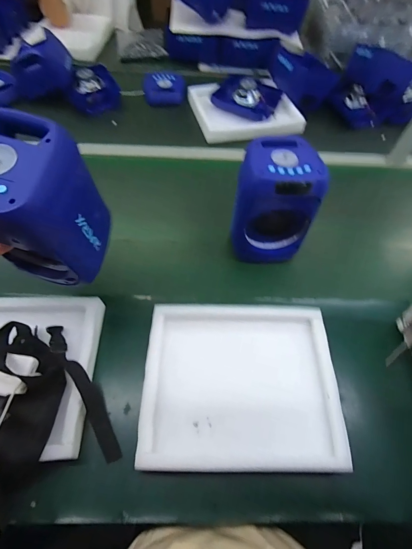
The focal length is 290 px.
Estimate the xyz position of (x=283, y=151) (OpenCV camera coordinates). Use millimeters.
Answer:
(162, -257, 607)

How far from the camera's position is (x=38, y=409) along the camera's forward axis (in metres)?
0.493

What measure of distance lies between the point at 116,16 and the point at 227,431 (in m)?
1.844

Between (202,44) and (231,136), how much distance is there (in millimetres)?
581

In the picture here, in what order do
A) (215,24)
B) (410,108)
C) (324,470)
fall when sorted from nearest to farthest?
(324,470), (410,108), (215,24)

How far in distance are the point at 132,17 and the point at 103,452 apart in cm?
190.3

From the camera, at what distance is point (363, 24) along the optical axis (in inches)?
46.11

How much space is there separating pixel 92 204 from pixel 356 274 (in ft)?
2.736

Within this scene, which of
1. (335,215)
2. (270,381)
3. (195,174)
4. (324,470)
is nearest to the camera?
(324,470)

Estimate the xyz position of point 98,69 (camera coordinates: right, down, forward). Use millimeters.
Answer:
(-409, -776, 1103)

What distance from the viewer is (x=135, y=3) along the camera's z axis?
146.6 centimetres

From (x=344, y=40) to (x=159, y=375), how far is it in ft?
4.862

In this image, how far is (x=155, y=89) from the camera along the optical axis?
3.661ft

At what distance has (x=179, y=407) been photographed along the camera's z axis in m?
0.523

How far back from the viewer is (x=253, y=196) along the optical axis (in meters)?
0.588

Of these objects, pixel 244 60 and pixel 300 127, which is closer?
pixel 300 127

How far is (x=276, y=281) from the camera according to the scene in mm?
801

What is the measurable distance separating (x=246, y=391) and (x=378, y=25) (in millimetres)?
1487

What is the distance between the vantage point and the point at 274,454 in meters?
0.502

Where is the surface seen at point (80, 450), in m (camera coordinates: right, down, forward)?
(-0.215, 0.302, 0.500)

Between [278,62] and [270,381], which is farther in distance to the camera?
[278,62]

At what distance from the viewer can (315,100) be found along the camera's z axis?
1164 mm

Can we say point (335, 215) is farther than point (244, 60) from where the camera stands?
No
